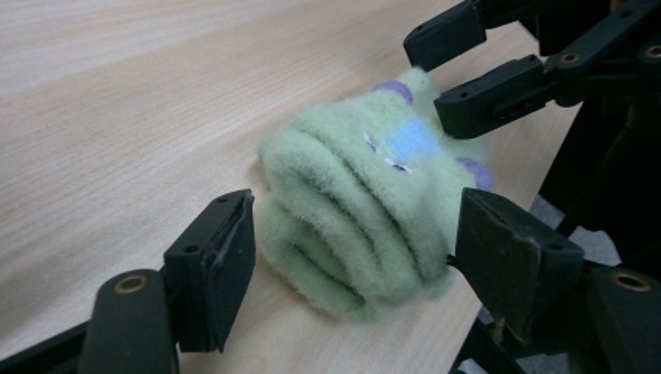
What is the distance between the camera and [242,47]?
173mm

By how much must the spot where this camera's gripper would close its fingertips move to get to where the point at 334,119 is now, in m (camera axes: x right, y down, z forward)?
(-0.008, -0.030, 0.001)

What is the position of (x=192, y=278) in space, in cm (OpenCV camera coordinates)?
(-2.7, 1.8, 6.5)

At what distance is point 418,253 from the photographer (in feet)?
0.364

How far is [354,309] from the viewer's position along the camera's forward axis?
0.125 m

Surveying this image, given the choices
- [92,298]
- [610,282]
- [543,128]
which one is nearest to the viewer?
[610,282]

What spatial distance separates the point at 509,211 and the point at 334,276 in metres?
0.066

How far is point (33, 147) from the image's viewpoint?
0.114 m

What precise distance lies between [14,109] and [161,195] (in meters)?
0.056

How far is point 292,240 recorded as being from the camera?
0.122 meters

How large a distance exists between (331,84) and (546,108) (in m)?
0.204

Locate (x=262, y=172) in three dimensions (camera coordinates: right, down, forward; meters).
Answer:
(-0.030, -0.007, 0.147)

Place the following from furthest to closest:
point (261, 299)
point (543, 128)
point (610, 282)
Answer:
point (543, 128) → point (261, 299) → point (610, 282)

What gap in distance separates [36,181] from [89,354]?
0.299 feet

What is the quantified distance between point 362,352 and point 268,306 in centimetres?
4.2

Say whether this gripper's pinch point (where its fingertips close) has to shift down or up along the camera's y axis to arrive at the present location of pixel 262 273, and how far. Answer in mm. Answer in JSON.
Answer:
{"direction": "down", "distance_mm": 25}

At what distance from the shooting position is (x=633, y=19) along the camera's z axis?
0.381 ft

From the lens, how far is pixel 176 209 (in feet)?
0.411

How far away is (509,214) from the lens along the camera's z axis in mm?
79

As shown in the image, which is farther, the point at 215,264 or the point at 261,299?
the point at 261,299

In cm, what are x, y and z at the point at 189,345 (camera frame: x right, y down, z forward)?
(-2.9, 3.3, 6.9)

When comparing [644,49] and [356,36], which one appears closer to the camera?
[644,49]

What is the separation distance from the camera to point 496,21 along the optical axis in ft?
0.564

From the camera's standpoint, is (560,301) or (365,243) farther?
(365,243)

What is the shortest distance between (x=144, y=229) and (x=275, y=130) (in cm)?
7.1

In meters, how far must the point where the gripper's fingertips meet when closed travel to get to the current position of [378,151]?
0.020

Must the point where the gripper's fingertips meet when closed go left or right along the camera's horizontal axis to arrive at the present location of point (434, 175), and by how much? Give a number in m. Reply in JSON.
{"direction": "right", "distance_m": 0.029}
